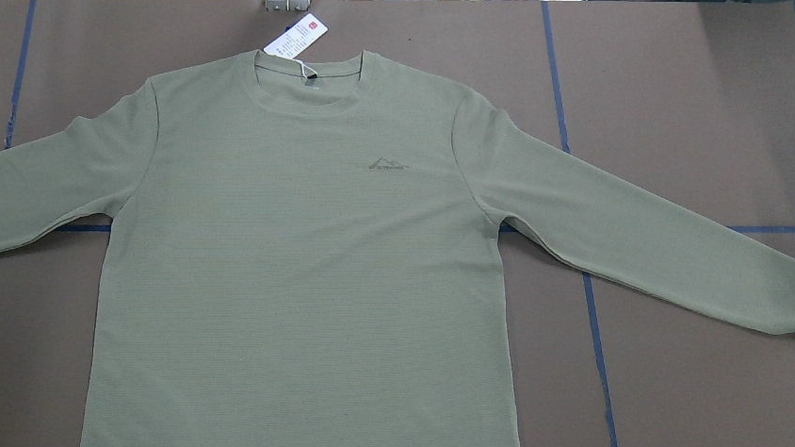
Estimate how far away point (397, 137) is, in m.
0.949
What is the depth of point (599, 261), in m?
0.884
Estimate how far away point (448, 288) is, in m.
0.867
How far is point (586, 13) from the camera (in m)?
1.032
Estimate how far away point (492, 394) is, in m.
0.815
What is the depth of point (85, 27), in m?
1.020
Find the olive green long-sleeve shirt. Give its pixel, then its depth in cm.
(301, 322), 85.2 cm
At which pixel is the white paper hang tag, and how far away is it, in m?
(299, 36), 1.016 m
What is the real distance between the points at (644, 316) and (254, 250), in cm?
51.9
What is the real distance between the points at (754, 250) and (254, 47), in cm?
76.3
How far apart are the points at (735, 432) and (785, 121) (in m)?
0.495
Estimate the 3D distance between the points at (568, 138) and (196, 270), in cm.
56.7
